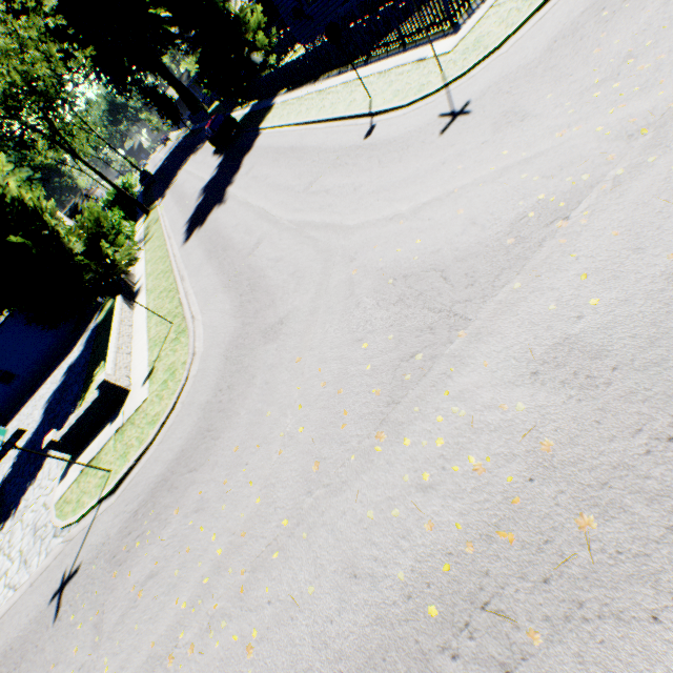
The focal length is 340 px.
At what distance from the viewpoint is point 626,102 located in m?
4.92

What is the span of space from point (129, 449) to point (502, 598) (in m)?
8.90

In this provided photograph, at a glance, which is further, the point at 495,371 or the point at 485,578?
the point at 495,371

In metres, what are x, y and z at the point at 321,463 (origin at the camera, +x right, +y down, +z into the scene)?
(-0.22, 1.84, 4.89)

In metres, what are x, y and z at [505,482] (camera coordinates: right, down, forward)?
(1.70, 1.47, 3.39)

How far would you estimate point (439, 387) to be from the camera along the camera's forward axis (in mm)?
4379

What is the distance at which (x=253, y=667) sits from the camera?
156 inches

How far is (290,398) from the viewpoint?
6027 mm

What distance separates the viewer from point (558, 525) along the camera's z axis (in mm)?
2984

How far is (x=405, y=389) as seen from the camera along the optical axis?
15.3ft

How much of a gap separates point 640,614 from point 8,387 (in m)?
31.2

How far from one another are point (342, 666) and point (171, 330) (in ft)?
34.1

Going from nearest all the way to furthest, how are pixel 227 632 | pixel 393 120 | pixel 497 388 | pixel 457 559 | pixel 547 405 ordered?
pixel 457 559 → pixel 547 405 → pixel 497 388 → pixel 227 632 → pixel 393 120

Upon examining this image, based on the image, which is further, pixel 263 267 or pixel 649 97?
pixel 263 267

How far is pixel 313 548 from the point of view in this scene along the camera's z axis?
4273mm

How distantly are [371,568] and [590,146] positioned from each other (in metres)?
6.39

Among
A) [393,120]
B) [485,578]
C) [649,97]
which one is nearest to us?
[485,578]

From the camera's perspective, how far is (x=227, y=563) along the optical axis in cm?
497

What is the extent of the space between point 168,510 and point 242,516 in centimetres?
222

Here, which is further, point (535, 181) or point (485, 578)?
point (535, 181)

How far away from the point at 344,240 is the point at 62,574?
997cm

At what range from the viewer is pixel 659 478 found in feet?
9.05

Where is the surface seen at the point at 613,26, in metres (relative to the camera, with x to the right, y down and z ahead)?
(4.89, -5.46, 5.94)
